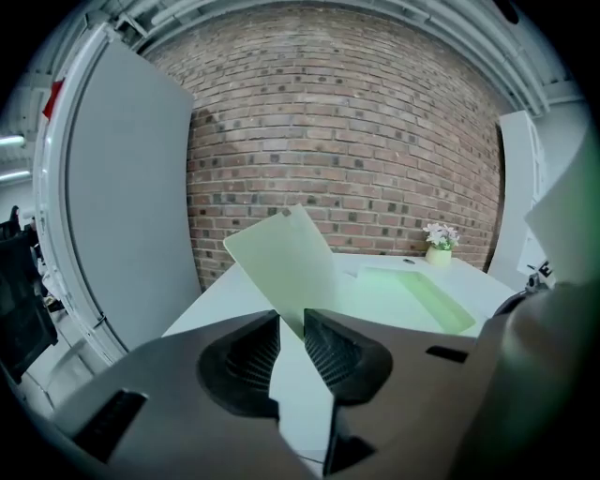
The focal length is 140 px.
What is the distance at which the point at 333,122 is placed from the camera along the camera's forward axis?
50.0 centimetres

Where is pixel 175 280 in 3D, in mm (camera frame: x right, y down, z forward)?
(-548, 185, 512)

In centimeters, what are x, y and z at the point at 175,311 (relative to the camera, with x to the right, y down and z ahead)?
(-55.6, 33.0, 48.9)

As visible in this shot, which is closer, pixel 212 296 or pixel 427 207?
pixel 212 296

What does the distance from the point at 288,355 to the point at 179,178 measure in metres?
0.74

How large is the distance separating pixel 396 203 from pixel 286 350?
0.71 meters

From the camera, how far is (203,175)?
588mm

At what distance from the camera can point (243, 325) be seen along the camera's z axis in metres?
0.07

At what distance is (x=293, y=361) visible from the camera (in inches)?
7.15

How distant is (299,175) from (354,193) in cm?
25.4

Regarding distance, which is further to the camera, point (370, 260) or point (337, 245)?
point (337, 245)

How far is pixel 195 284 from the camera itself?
0.66m

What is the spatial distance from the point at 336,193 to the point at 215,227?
60.4cm

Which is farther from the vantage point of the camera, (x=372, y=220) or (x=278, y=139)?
(x=372, y=220)

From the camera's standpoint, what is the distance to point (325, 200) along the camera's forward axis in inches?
23.53

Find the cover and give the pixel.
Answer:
(287,273)

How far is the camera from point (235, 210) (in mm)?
630

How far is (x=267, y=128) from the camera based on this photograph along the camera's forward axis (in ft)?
1.71
